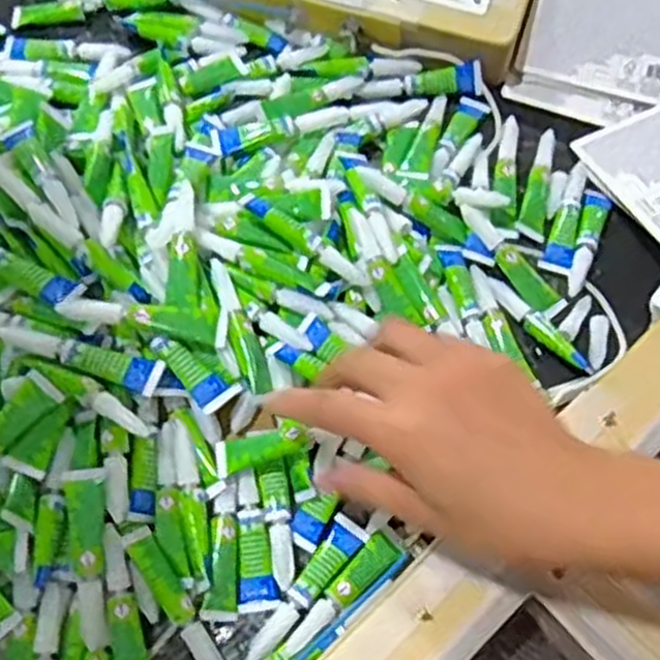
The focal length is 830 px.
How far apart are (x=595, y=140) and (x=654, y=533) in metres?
0.299

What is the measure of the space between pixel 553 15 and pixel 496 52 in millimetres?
66

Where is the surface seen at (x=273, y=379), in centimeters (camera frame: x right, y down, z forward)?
(-2.8, 2.6, 43.3)

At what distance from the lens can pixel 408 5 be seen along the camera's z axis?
0.545m

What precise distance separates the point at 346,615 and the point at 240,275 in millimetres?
186

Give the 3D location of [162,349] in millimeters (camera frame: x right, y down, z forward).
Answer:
(-84, 11, 431)

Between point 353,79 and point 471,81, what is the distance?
0.252 ft

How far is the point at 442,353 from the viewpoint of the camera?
35.8cm

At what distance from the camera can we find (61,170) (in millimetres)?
483

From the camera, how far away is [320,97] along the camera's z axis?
537mm

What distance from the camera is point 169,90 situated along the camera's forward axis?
52.4cm

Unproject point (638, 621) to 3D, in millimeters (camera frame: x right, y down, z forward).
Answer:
(142, 134, 363)

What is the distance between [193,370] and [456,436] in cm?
16.1

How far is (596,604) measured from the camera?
0.367 metres

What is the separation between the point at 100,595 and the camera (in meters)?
0.391

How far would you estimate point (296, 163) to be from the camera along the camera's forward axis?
19.85 inches

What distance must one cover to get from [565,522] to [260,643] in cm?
16.4

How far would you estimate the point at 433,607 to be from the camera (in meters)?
0.370
